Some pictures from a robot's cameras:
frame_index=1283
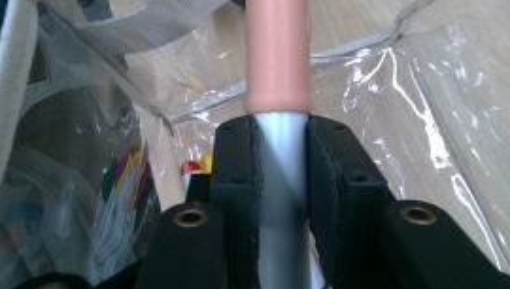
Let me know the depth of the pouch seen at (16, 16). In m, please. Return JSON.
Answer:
{"answer_m": 0.110}
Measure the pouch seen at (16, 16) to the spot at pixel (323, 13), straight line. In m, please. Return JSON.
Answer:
{"answer_m": 0.265}
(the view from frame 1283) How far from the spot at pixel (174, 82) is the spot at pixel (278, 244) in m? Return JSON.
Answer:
{"answer_m": 0.256}
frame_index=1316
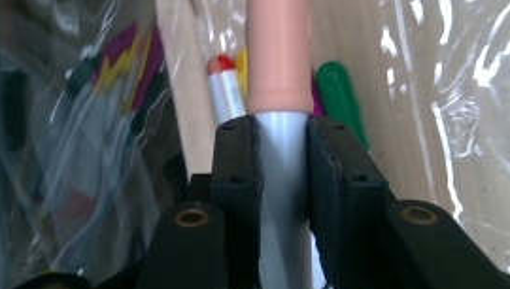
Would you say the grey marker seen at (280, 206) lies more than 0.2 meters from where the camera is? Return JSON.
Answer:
{"answer": false}
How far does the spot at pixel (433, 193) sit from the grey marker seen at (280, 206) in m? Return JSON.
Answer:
{"answer_m": 0.138}
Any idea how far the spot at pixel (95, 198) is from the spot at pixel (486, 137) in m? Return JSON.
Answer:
{"answer_m": 0.218}
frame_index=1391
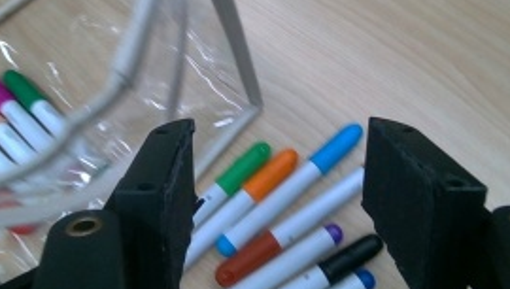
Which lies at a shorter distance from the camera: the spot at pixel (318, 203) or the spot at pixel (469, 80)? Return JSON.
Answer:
{"answer": "spot at pixel (318, 203)"}
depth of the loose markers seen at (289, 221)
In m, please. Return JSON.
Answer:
{"answer_m": 0.283}
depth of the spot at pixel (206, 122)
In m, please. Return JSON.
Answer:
{"answer_m": 0.324}
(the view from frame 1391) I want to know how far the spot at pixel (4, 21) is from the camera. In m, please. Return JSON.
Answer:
{"answer_m": 0.362}
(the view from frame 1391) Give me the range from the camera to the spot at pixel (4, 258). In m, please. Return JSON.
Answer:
{"answer_m": 0.290}
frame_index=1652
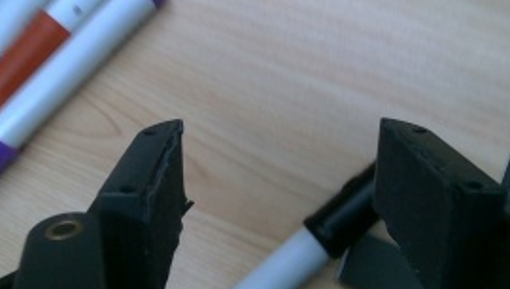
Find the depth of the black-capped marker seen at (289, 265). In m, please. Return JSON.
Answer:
{"answer_m": 0.147}
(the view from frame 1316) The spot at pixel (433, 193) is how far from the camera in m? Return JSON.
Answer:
{"answer_m": 0.206}
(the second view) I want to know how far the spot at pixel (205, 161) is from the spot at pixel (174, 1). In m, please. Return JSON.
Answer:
{"answer_m": 0.088}
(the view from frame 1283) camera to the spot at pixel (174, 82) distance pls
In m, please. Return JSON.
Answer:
{"answer_m": 0.328}
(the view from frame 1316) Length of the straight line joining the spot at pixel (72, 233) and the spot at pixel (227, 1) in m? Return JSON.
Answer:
{"answer_m": 0.165}
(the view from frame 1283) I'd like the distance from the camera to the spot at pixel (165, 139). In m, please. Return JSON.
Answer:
{"answer_m": 0.316}
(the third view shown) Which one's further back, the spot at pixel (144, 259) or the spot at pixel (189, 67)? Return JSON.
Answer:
{"answer": "spot at pixel (189, 67)"}
